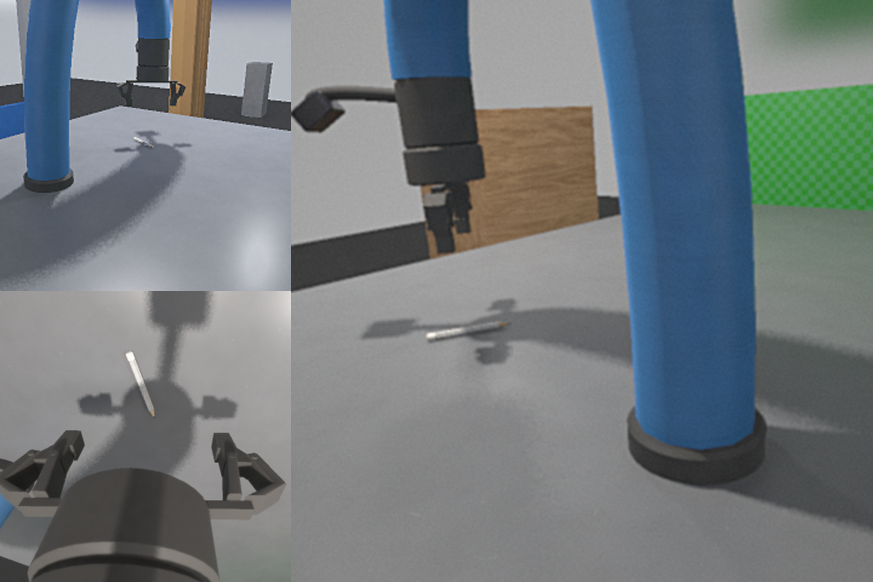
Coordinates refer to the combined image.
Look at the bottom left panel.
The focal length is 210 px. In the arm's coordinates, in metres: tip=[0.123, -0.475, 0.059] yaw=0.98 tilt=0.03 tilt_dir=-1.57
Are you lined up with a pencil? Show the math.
Pencil: at (140, 382)
Where the gripper would land: (157, 383)
Gap right in the image ≈ -0.019 m
Gap up in the image ≈ 0.004 m
Image right, in the arm's axes = (cos(yaw), sin(yaw)) = (cos(0.98), sin(0.98)) = (0.557, 0.830)
Image up, in the arm's axes = (-sin(yaw), cos(yaw)) = (-0.830, 0.557)
Move = gap right × image right + gap up × image up = -0.019 × (0.557, 0.830) + 0.004 × (-0.830, 0.557) = (-0.014, -0.014) m
Target = tip + move = (0.123, -0.475) + (-0.014, -0.014) = (0.109, -0.489) m
Distance to move = √((-0.014)² + (-0.014)²) = 0.01980 m
Lined up (within 0.02 m)? 0.01980 < 0.02, so yes
